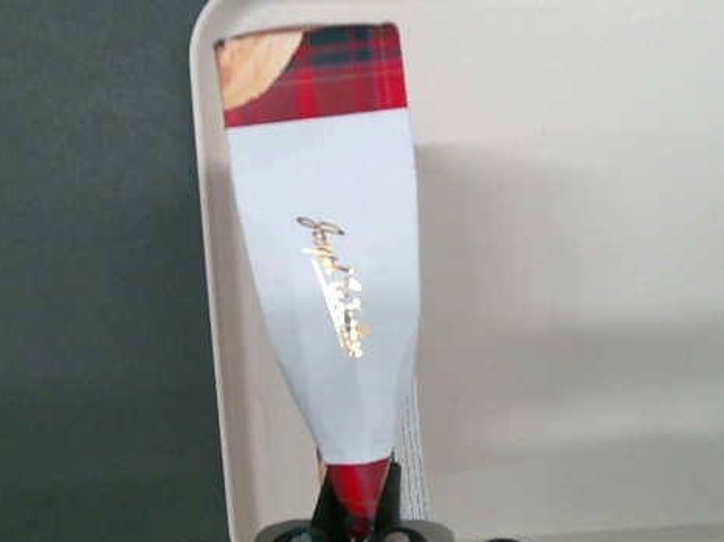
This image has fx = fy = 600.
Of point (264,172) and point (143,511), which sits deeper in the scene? Point (143,511).
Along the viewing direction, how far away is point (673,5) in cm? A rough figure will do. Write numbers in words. Twenty-four centimetres.
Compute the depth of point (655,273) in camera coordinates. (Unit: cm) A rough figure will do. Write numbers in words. Twenty-five centimetres.
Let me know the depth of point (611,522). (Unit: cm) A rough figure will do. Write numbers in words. Twenty-seven centimetres.
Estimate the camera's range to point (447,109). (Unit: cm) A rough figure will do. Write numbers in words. Twenty-four centimetres.
